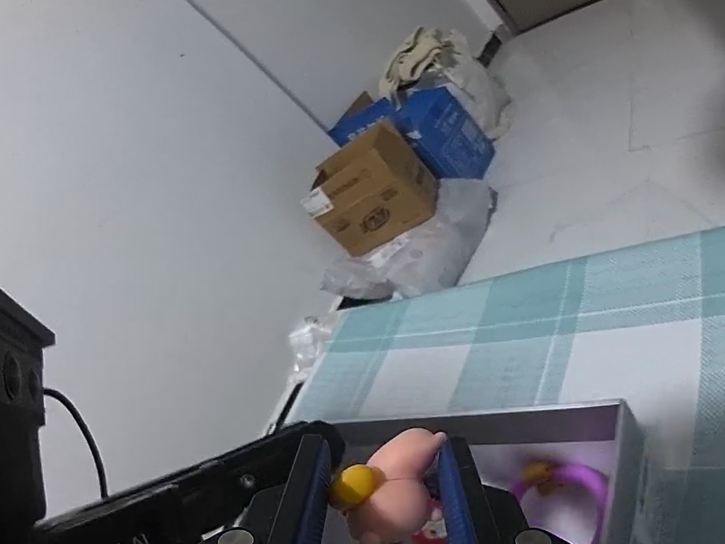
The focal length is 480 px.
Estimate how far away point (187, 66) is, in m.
0.993
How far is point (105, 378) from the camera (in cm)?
85.0
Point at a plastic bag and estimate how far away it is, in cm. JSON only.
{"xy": [427, 259], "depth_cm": 103.3}
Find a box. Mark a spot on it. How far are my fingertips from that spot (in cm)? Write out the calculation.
Where the fingertips would meet: at (389, 457), depth: about 12.9 cm
Box: at (375, 189), depth: about 105.4 cm
Ahead = object depth - fingertip depth = 105.4 - 12.9 = 92.5 cm
Right of the fingertips: about -2.3 cm
Down from the fingertips: about -35.0 cm
Distance = sqrt(ahead^2 + right^2 + down^2) = sqrt(92.5^2 + (-2.3)^2 + (-35.0)^2) = 98.9 cm
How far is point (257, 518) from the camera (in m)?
0.085
